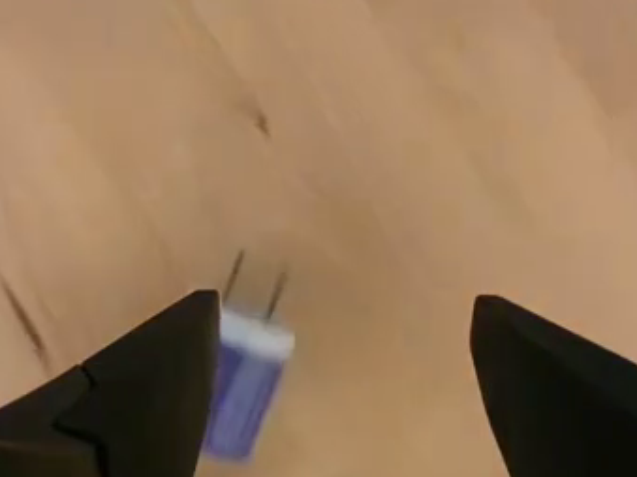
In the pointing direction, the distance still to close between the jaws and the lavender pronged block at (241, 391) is 3.0 cm.
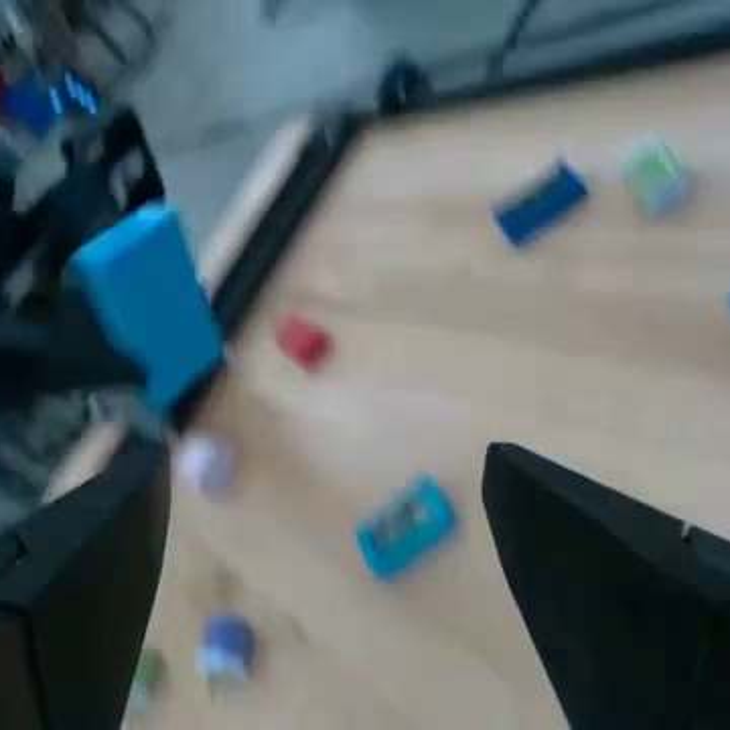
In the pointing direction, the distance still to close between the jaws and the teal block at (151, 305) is 11.6 cm.
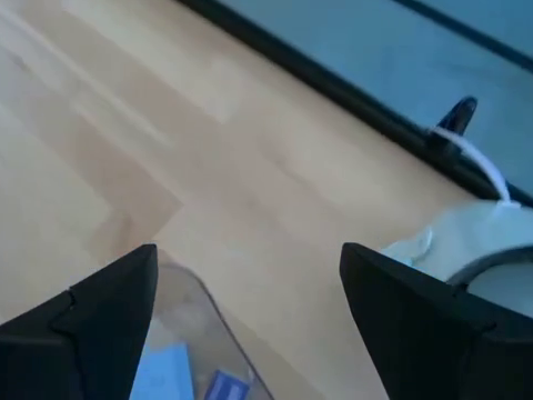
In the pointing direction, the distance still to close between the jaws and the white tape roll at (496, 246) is 6.4 cm.
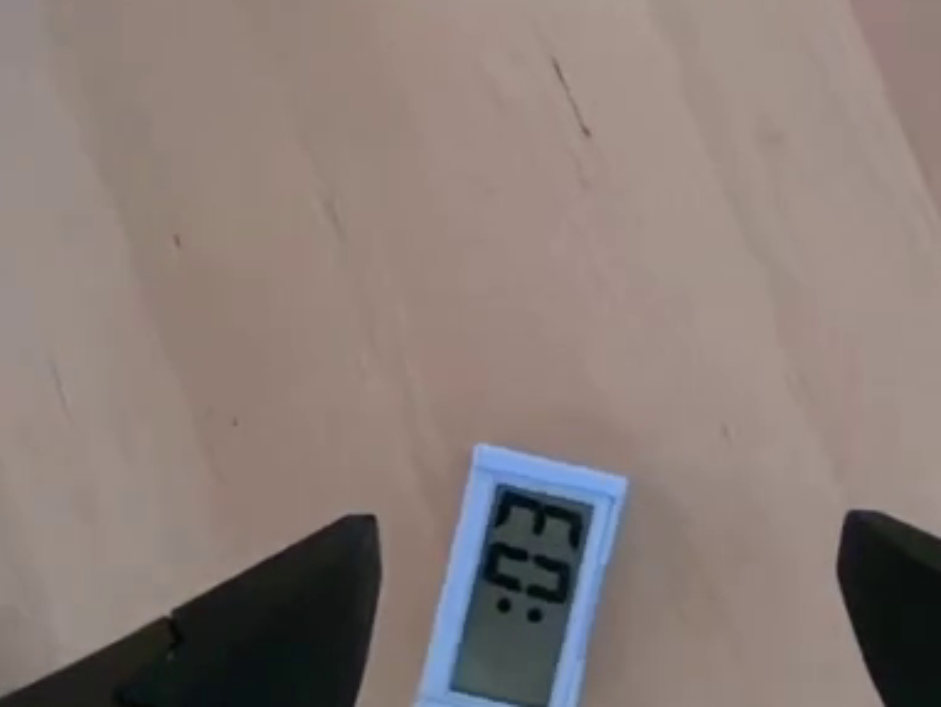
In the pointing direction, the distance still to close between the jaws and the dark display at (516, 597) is 5.6 cm.
